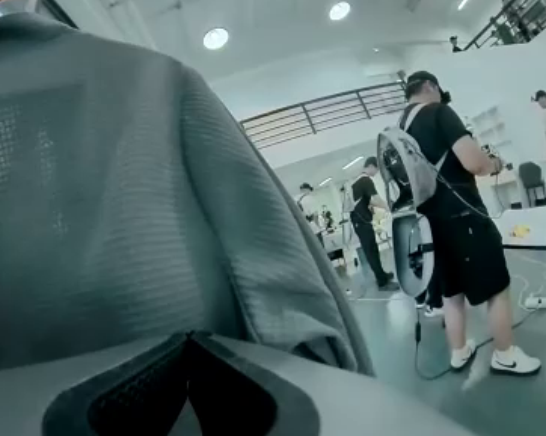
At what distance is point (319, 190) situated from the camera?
5.488 metres

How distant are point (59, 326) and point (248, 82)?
18.085ft

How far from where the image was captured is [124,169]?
113 millimetres

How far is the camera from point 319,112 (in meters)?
5.011

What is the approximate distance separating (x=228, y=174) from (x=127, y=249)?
0.251 feet

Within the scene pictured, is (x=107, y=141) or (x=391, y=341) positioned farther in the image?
(x=391, y=341)

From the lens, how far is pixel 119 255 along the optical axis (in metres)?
0.102

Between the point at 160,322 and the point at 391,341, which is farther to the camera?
the point at 391,341

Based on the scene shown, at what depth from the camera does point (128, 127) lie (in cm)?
12.0

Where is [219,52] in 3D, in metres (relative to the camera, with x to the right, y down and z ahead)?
(-0.870, -3.416, 4.013)

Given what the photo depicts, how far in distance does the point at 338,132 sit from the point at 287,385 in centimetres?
555.9

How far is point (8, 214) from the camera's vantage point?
0.071 metres

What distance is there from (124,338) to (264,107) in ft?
17.274

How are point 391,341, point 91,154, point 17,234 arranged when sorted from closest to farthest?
1. point 17,234
2. point 91,154
3. point 391,341

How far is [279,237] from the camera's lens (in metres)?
0.141

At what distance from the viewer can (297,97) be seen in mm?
4881

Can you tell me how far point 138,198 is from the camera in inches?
4.48

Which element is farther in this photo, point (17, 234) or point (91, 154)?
point (91, 154)

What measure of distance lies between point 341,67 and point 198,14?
3.421 m

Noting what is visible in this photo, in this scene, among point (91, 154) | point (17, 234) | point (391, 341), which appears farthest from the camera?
point (391, 341)

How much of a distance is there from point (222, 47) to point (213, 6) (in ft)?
3.048

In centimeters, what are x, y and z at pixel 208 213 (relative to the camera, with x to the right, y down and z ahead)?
(-3.9, -0.3, 13.7)

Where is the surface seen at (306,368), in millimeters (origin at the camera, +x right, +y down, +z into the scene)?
(15, 54, 77)
